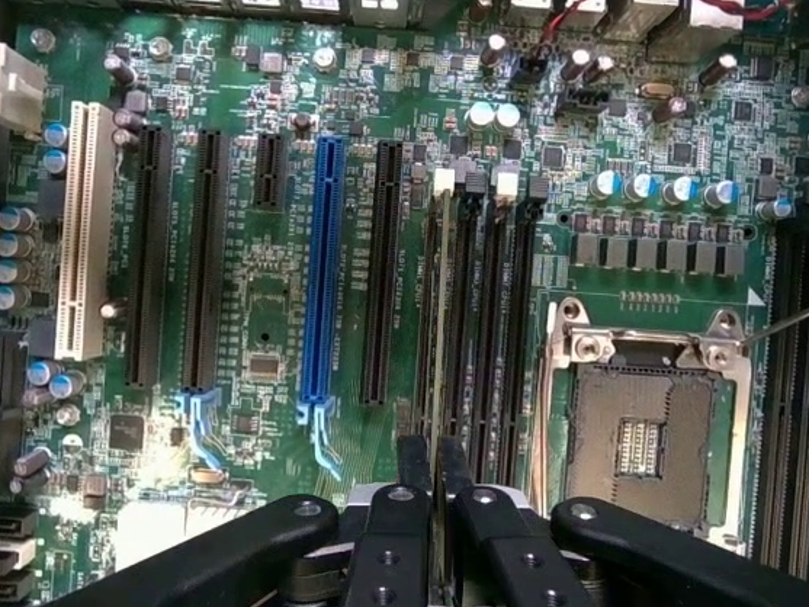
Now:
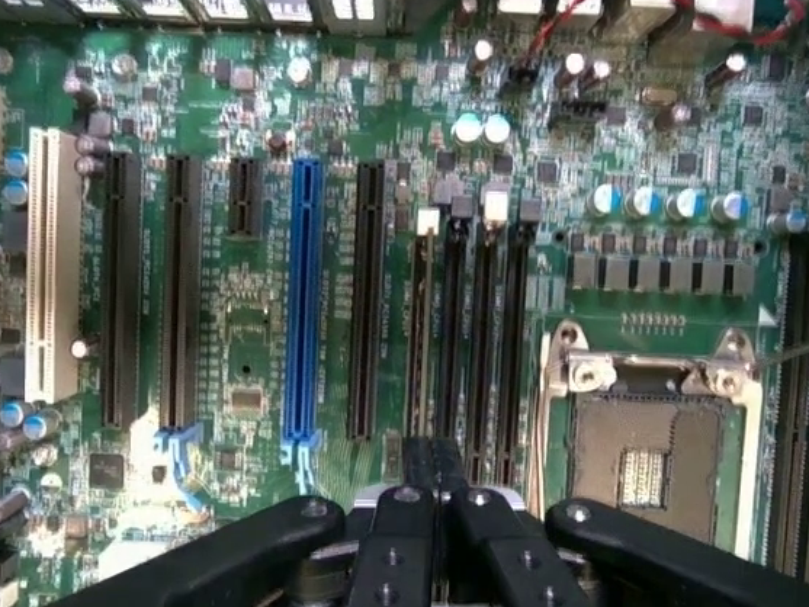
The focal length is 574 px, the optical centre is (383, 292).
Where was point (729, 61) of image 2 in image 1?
[722, 59]
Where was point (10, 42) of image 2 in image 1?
[53, 24]
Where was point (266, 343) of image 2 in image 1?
[285, 312]
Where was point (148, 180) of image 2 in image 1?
[179, 155]
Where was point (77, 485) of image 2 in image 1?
[97, 446]
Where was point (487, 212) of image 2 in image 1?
[498, 189]
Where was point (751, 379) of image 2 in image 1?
[741, 355]
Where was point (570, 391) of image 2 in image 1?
[572, 362]
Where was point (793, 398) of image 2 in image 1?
[780, 374]
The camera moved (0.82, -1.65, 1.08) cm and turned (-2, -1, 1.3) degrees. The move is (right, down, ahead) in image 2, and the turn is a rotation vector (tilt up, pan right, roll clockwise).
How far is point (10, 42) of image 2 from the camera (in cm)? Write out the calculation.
In image 1: (53, 24)
Lens distortion: small
Without the rotation = (53, 24) rotated by (2, 1, -1.3) degrees = (55, 10)
Shift in x = 55 - 10 = 45 px
Pixels from centre = 55 - 383 = -328 px
Depth = (focal length · move right - pixels from centre · move ahead) / shift = (574 · 0.82 - (-328) · 1.08) / 45 = (470.68 - (-354.24)) / 45 = 824.92 / 45 = 18.3 cm
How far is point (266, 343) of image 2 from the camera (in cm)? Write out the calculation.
In image 1: (285, 312)
Lens distortion: small
Without the rotation = (285, 312) rotated by (2, 1, -1.3) degrees = (296, 294)
Shift in y = 294 - 343 = -49 px
Pixels from centre = 294 - 292 = 2 px
Depth = (focal length · move down - pixels from centre · move ahead) / shift = (574 · (-1.65) - 2 · 1.08) / (-49) = (-947.1 - 2.16) / (-49) = -949.26 / (-49) = 19.4 cm
